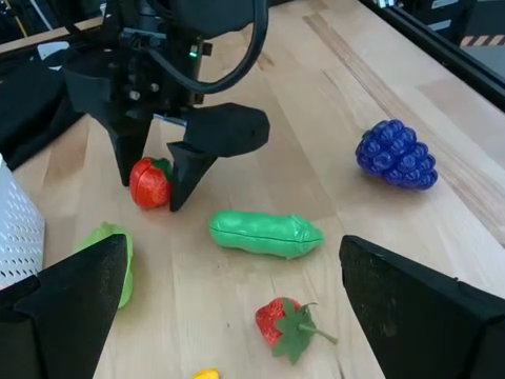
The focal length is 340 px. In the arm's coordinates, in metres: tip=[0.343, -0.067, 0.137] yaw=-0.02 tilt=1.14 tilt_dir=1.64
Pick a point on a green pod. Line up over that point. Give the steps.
Green pod: at (265, 232)
Where the gripper would land: below the image
Gap right in the image: about 0.013 m
Gap up in the image: about 0.094 m
Image right, in the arm's axes = (cos(yaw), sin(yaw)) = (cos(-0.02), sin(-0.02)) = (1.000, -0.020)
Image up, in the arm's axes = (-sin(yaw), cos(yaw)) = (0.020, 1.000)
Move = gap right * image right + gap up * image up = 0.013 * (1.000, -0.020) + 0.094 * (0.020, 1.000) = (0.015, 0.094) m
New position = tip + move = (0.343, -0.067) + (0.015, 0.094) = (0.358, 0.027) m
Length of the move = sqrt(0.015^2 + 0.094^2) = 0.095 m
Lined up to begin with (within 0.02 m)? 0.095 >= 0.02, so no
